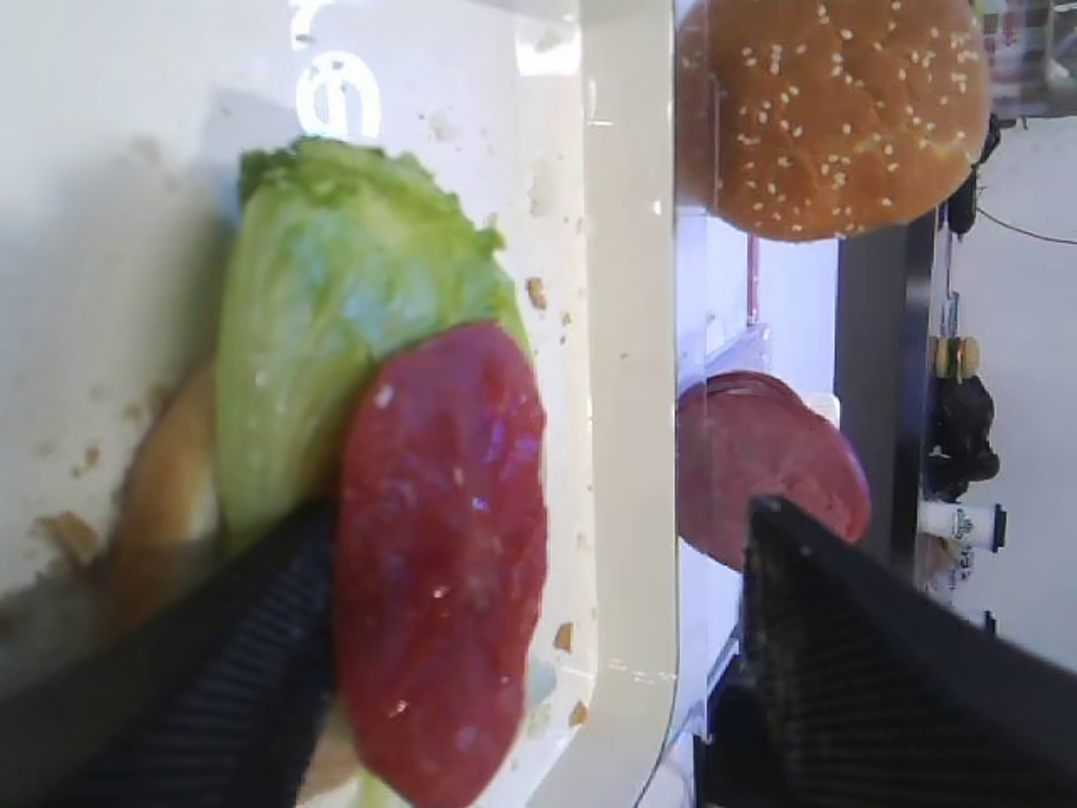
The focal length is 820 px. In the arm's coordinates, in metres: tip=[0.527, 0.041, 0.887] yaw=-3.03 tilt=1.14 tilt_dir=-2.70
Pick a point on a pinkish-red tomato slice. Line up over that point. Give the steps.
Pinkish-red tomato slice: pixel (446, 558)
Where the gripper would land: (474, 544)
Error right in the image ≈ -0.006 m
Error up in the image ≈ 0.000 m
Image right, in the arm's axes = (cos(yaw), sin(yaw)) = (cos(-3.03), sin(-3.03)) = (-0.994, -0.111)
Image up, in the arm's axes = (-sin(yaw), cos(yaw)) = (0.111, -0.994)
Move = error right * image right + error up * image up = -0.006 * (-0.994, -0.111) + 0.000 * (0.111, -0.994) = (0.006, 0.001) m
Target = tip + move = (0.527, 0.041) + (0.006, 0.001) = (0.533, 0.042) m
Length of the move = sqrt(0.006^2 + 0.001^2) = 0.006 m
Lined up before the move (within 0.02 m)? 0.006 < 0.02, so yes
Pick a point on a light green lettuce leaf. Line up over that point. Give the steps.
Light green lettuce leaf: pixel (339, 322)
Where the gripper would land: (474, 544)
Error right in the image ≈ -0.017 m
Error up in the image ≈ 0.034 m
Image right, in the arm's axes = (cos(yaw), sin(yaw)) = (cos(-3.03), sin(-3.03)) = (-0.994, -0.111)
Image up, in the arm's axes = (-sin(yaw), cos(yaw)) = (0.111, -0.994)
Move = error right * image right + error up * image up = -0.017 * (-0.994, -0.111) + 0.034 * (0.111, -0.994) = (0.021, -0.032) m
Target = tip + move = (0.527, 0.041) + (0.021, -0.032) = (0.548, 0.009) m
Length of the move = sqrt(0.021^2 + (-0.032)^2) = 0.038 m
Lined up before the move (within 0.02 m)? 0.038 >= 0.02, so no
